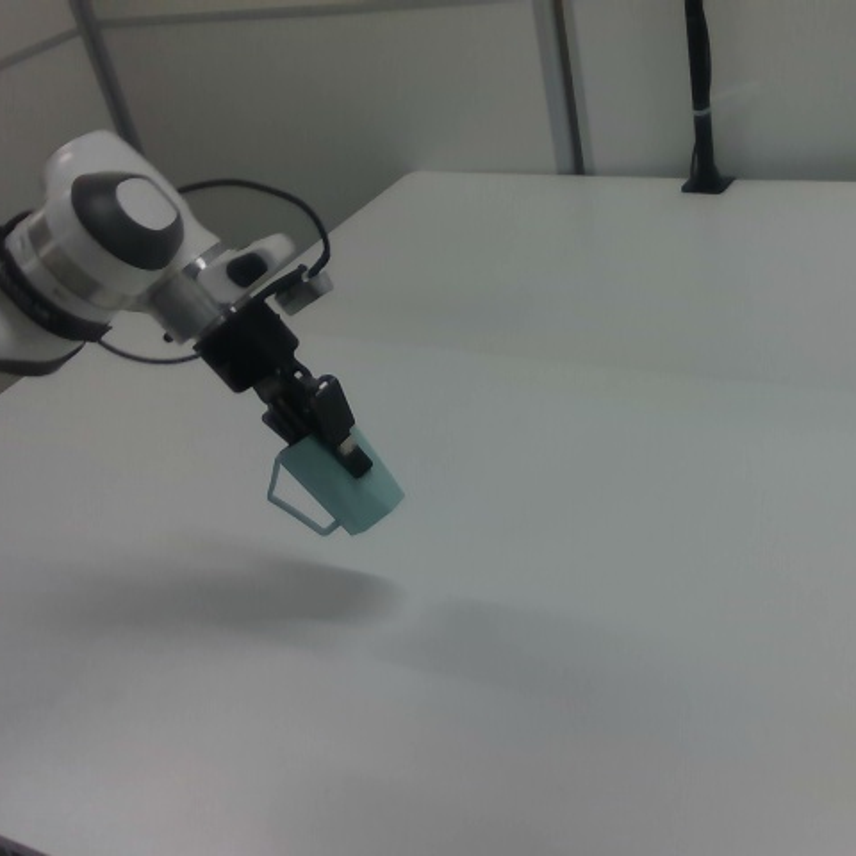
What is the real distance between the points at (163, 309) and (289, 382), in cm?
12.0
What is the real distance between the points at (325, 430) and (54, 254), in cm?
26.8
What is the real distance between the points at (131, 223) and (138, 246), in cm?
1.8
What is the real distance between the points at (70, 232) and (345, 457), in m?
0.30
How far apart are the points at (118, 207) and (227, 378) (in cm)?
18.8
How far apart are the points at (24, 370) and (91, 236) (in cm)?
13.2
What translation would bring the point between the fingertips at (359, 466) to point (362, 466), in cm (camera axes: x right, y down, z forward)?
0.5, 0.0, -1.0
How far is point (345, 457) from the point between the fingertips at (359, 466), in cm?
2.3
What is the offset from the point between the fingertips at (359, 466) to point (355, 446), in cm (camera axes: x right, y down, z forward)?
0.0, -1.9, -1.8
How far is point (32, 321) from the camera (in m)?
0.82
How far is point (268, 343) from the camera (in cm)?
93.4
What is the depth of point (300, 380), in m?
0.94
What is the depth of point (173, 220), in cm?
85.4
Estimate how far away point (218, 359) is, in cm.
93.2
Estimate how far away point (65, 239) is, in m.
0.80
